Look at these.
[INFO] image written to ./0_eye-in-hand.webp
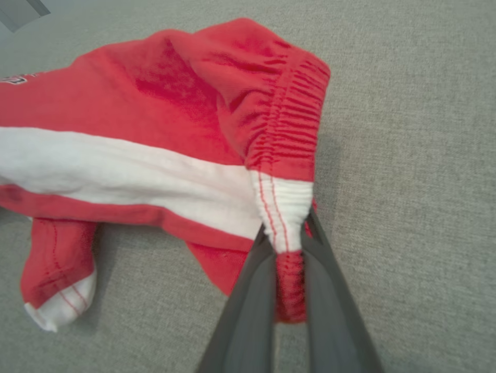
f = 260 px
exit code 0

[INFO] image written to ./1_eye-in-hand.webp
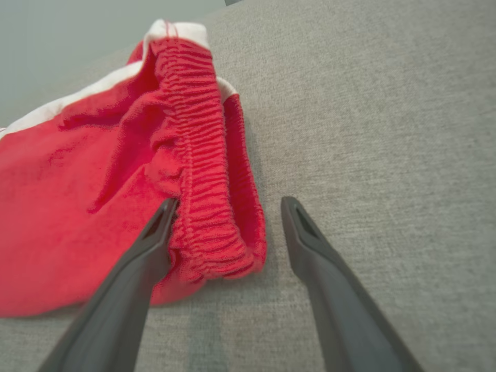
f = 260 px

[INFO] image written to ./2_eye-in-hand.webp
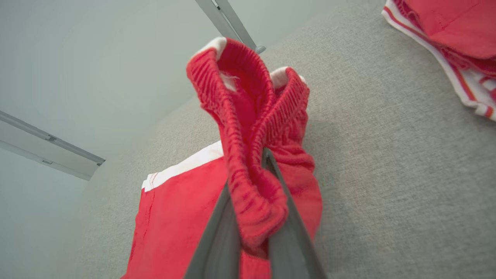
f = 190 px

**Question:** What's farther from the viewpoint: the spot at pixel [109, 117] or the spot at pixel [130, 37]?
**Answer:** The spot at pixel [109, 117].

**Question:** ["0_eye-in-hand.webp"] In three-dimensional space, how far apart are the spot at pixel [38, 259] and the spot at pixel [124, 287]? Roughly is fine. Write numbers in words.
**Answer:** Four centimetres.

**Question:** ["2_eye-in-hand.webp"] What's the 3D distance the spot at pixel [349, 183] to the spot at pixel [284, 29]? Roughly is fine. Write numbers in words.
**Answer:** Sixty-one centimetres.

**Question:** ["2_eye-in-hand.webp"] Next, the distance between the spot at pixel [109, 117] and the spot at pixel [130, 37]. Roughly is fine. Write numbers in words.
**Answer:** Forty-two centimetres.

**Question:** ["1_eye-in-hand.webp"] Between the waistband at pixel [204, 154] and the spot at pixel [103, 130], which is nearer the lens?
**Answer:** The waistband at pixel [204, 154].

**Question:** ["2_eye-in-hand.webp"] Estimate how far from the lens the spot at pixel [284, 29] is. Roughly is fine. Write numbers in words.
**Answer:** Sixty-one centimetres.

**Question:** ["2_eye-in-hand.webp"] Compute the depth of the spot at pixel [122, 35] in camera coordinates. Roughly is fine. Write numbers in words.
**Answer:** Sixty centimetres.

